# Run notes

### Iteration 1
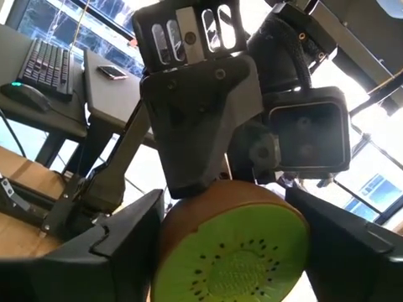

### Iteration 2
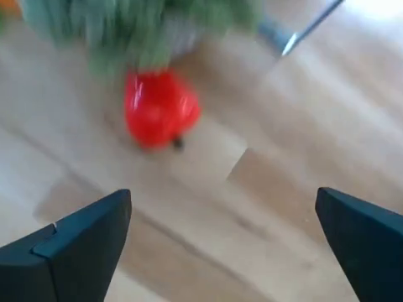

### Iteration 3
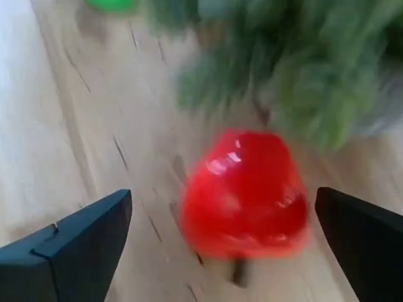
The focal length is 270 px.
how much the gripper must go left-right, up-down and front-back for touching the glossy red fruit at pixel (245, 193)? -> Right 0.004 m, up 0.007 m and back 0.009 m
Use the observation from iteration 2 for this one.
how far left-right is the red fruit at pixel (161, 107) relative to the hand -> Left 0.040 m
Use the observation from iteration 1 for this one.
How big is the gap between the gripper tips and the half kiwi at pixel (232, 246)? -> 0.033 m
